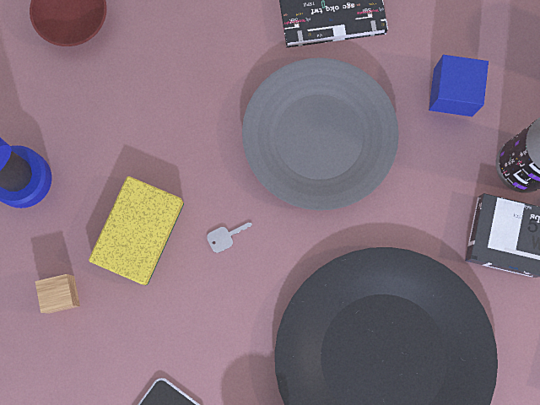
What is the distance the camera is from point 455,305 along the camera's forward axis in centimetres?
91.4

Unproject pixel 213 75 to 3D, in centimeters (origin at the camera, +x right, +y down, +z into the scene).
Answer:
(-7.0, -15.6, 96.9)

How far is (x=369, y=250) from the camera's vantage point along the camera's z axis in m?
0.916

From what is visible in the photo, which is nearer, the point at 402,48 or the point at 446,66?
the point at 446,66

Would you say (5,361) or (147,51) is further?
(147,51)

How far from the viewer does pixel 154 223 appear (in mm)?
911

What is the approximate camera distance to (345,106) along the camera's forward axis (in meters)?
0.960

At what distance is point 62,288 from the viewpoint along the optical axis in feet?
2.926

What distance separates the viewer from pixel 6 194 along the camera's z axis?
910 millimetres

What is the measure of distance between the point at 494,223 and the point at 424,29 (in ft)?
0.844

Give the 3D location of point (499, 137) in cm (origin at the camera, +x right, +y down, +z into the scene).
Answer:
(27.9, -7.9, 95.9)

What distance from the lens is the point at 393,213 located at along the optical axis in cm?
94.4

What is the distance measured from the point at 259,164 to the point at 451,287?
26.5 cm

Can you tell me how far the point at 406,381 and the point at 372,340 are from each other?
0.198 ft

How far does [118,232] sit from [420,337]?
0.371 metres

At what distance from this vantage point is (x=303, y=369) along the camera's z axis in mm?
905
